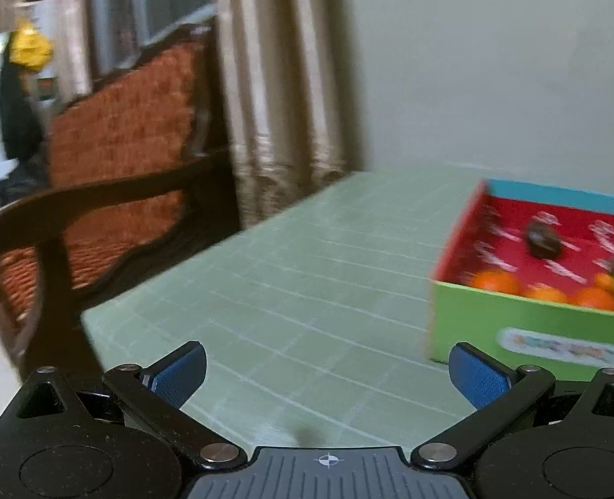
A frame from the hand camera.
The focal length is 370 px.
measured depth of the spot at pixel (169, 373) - 10.3 centimetres
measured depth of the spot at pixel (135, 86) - 92.0 centimetres
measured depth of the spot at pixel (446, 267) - 21.7 centimetres
